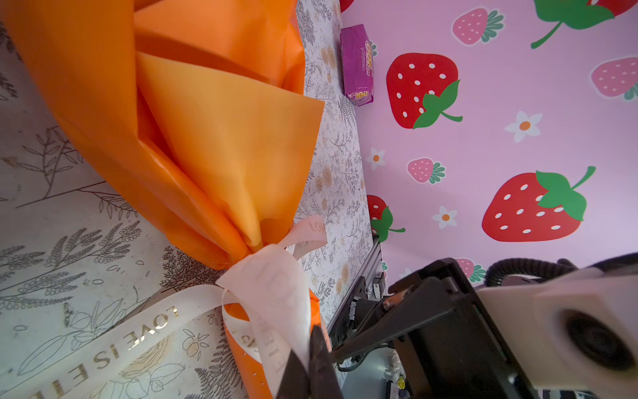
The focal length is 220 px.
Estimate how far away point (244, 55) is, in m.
0.160
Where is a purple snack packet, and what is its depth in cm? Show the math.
Location: (357, 66)
Endpoints: (342, 66), (372, 64)
Size in pixels = sqrt((372 - 342)^2 + (66 - 64)^2) = 30 px
True size: about 7.1 cm
Distance = focal length * true size / size in pixels = 220 * 7.1 / 30 = 52.1 cm
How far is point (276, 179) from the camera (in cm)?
16.2
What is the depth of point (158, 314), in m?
0.174
